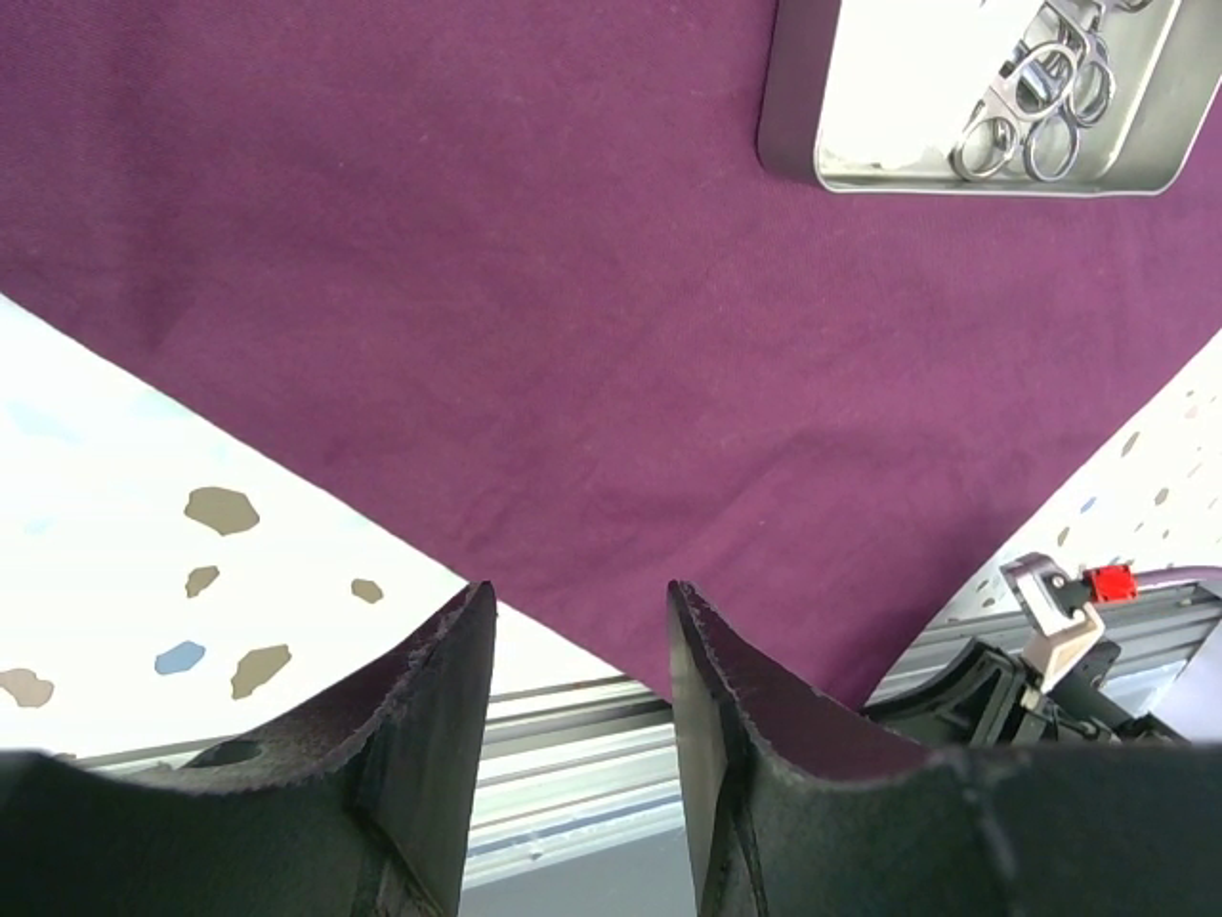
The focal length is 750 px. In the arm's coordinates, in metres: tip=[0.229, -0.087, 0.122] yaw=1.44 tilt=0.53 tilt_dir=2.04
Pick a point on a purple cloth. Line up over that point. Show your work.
Purple cloth: pixel (468, 256)
Where the gripper would land: (440, 376)
Error right in the picture ≈ 0.012 m
Error up in the picture ≈ 0.036 m
Picture right, in the arm's axes = (cos(yaw), sin(yaw)) = (cos(1.44), sin(1.44)) = (0.130, 0.991)
Picture up, in the arm's axes = (-sin(yaw), cos(yaw)) = (-0.991, 0.130)
Move = error right × picture right + error up × picture up = 0.012 × (0.130, 0.991) + 0.036 × (-0.991, 0.130) = (-0.034, 0.017) m
New position = tip + move = (0.229, -0.087) + (-0.034, 0.017) = (0.195, -0.070) m
Distance to move = √((-0.034)² + 0.017²) = 0.038 m
Already lined up (within 0.02 m)? 0.038 ≥ 0.02, so no
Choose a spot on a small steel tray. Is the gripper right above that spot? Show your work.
Small steel tray: pixel (1165, 46)
Where the gripper would land: (440, 376)
Error right in the picture ≈ 0.314 m
Error up in the picture ≈ 0.088 m
Picture right, in the arm's axes = (cos(yaw), sin(yaw)) = (cos(1.44), sin(1.44)) = (0.130, 0.991)
Picture up, in the arm's axes = (-sin(yaw), cos(yaw)) = (-0.991, 0.130)
Move = error right × picture right + error up × picture up = 0.314 × (0.130, 0.991) + 0.088 × (-0.991, 0.130) = (-0.046, 0.323) m
New position = tip + move = (0.229, -0.087) + (-0.046, 0.323) = (0.183, 0.236) m
Distance to move = √((-0.046)² + 0.323²) = 0.326 m
Lined up (within 0.02 m)? 0.326 ≥ 0.02, so no
